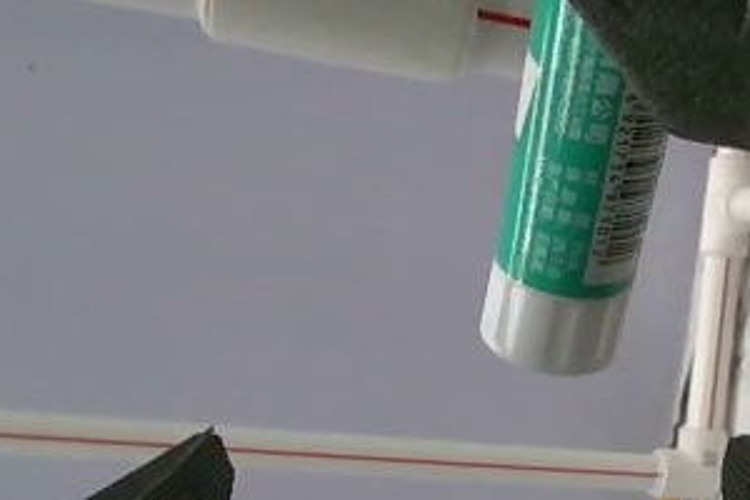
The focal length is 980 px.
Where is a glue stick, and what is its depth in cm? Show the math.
Location: (588, 156)
Edges: (510, 169), (653, 193)
Span in the image = √((653 − 510)² + (193 − 169)²) = 145 px
Physical span ≈ 1.8 cm
Distance = focal length × physical span / span in the image = 980 × 1.8 / 145 = 12.2 cm
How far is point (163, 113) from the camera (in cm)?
66.5
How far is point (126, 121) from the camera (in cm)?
66.0
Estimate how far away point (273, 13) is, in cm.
23.3
